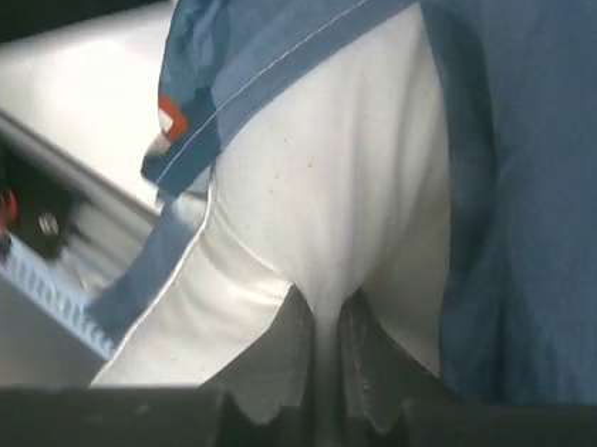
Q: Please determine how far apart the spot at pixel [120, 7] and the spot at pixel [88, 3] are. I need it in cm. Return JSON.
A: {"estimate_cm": 1.1}
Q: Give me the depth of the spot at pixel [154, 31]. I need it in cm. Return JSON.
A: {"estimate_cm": 40.9}
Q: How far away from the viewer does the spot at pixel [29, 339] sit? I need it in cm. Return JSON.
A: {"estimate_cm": 51.1}
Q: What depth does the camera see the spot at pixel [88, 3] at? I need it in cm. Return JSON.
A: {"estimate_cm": 18.8}
